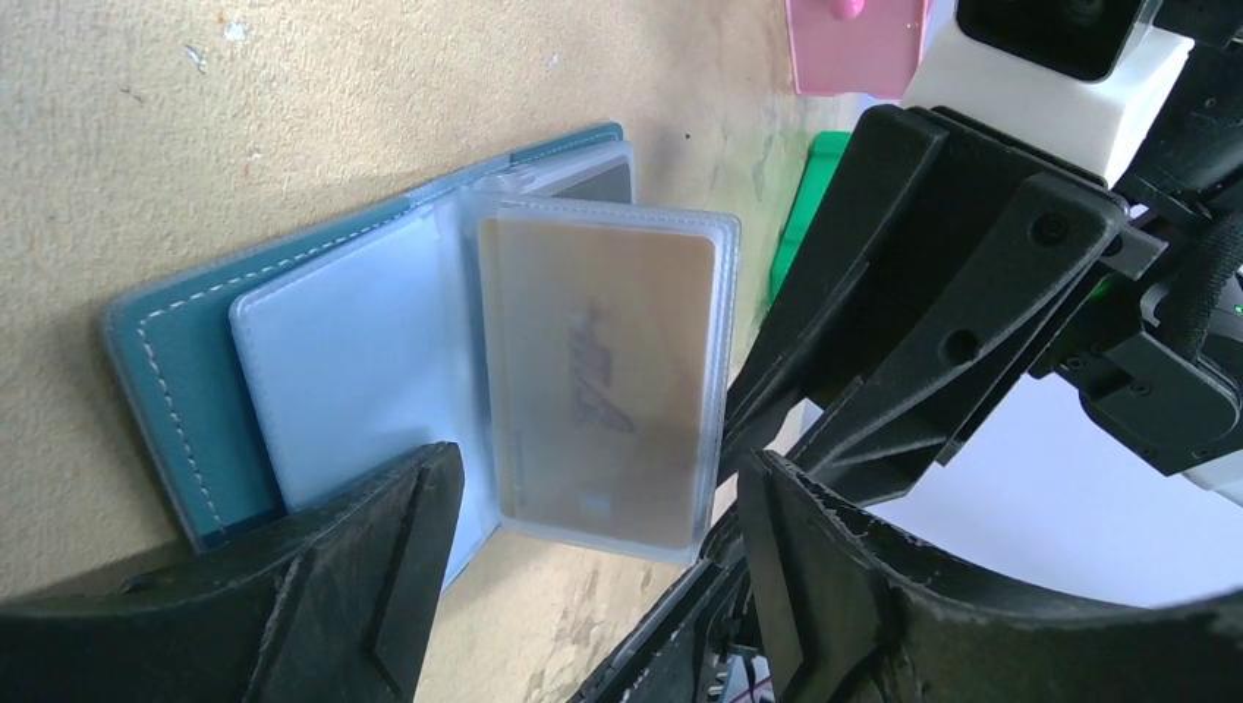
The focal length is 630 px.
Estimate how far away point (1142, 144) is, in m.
0.195
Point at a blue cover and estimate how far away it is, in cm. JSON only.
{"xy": [166, 321], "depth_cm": 8.9}
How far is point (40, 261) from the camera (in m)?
0.082
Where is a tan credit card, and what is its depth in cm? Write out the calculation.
Location: (597, 292)
Endpoints: (488, 374), (702, 391)
Size in pixels = √((702 - 488)² + (391 - 374)²) = 215 px
True size ≈ 5.3 cm
Distance = focal length · true size / size in pixels = 630 · 5.3 / 215 = 15.5 cm
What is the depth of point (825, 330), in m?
0.176
